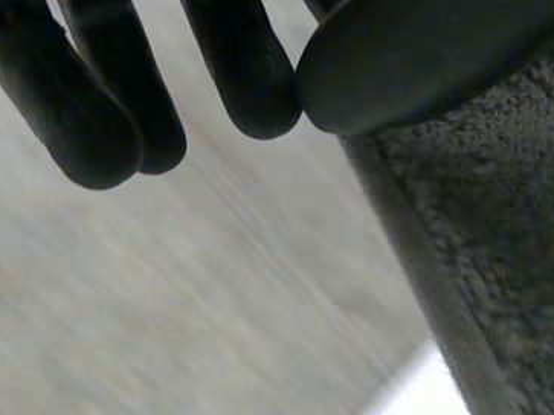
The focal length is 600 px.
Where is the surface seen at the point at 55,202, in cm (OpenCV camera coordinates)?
(-24.1, -0.6, 64.7)

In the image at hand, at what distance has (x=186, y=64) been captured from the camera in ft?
2.308

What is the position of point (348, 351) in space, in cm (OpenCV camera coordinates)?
(8.5, 17.1, 72.1)

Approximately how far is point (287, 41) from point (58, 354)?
0.451 meters

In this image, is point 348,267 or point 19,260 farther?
point 348,267

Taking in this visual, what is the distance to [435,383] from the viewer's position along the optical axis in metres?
0.669

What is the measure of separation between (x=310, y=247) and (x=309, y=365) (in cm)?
13.7

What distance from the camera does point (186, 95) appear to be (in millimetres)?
700

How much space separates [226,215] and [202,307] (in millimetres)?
108

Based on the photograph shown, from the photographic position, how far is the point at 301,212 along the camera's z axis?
28.46 inches

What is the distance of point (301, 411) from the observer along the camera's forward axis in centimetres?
69.8

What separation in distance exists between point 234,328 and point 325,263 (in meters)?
0.134

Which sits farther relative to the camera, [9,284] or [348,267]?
[348,267]

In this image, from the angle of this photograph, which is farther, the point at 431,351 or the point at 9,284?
the point at 431,351

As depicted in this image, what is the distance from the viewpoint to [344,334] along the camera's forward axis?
72.1cm

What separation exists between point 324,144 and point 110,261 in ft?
0.950

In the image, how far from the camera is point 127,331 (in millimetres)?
655

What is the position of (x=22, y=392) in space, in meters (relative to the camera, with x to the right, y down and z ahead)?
(-0.265, 0.193, 0.621)

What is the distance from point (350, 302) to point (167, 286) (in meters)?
0.220

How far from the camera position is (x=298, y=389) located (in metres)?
0.699

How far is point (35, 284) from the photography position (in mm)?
634
